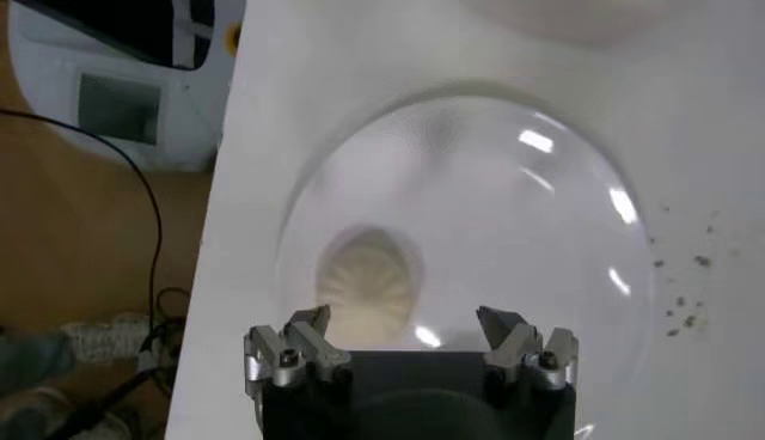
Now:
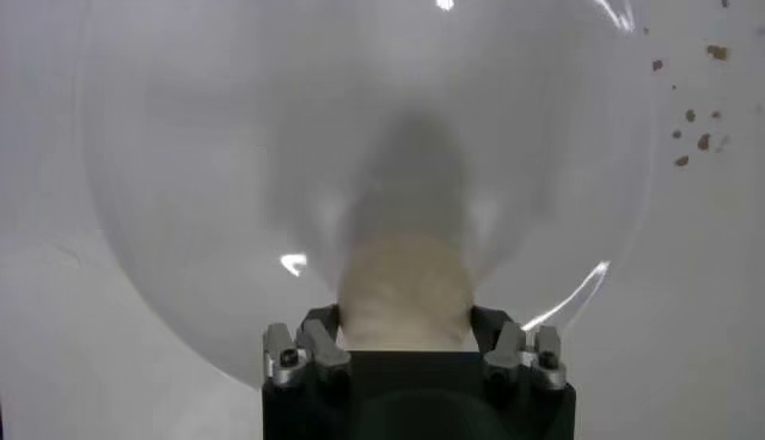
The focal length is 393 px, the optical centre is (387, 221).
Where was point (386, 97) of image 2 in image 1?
[473, 258]
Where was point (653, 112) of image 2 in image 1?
[654, 295]
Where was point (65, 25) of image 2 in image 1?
[274, 181]
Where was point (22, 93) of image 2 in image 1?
[236, 218]
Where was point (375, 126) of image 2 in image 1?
[462, 276]
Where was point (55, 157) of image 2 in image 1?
[245, 261]
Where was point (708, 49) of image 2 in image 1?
[696, 258]
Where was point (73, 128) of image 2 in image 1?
[262, 245]
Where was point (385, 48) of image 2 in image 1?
[478, 227]
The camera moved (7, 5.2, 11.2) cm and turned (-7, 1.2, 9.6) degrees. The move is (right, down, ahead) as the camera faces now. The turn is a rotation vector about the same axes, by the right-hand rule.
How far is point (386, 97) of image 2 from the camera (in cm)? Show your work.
In image 1: (473, 258)
Lens distortion: small
Corrected for the turn = (473, 258) rotated by (7, -1.2, -9.6) degrees = (465, 196)
Parallax in y = 196 - 97 = 99 px
Pixels from centre = 196 - 221 = -25 px
Depth = (focal length * move down - pixels from centre * move ahead) / parallax = (393 * 5.2 - (-25) * 11.2) / 99 = (2043.6 - (-280)) / 99 = 2323.6 / 99 = 23.5 cm
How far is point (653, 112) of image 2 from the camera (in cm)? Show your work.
In image 1: (654, 295)
Lens distortion: small
Corrected for the turn = (654, 295) rotated by (7, -1.2, -9.6) degrees = (644, 202)
Parallax in y = 202 - 112 = 90 px
Pixels from centre = 202 - 221 = -19 px
Depth = (focal length * move down - pixels from centre * move ahead) / parallax = (393 * 5.2 - (-19) * 11.2) / 90 = (2043.6 - (-212.8)) / 90 = 2256.4 / 90 = 25.1 cm
